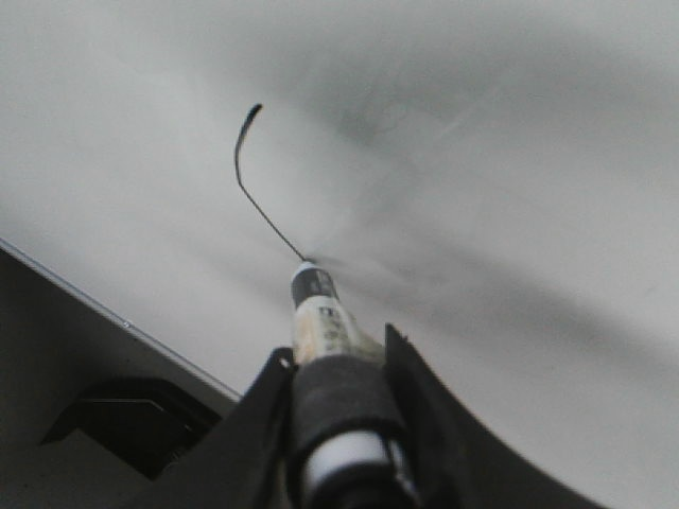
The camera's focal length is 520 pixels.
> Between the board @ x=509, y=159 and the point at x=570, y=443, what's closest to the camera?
the board @ x=509, y=159
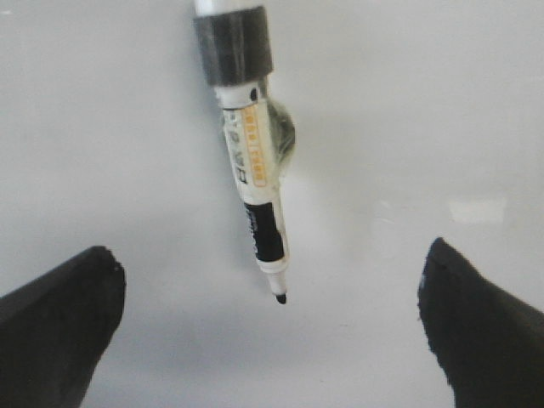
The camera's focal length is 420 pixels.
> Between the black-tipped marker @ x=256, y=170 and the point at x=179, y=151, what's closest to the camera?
the black-tipped marker @ x=256, y=170
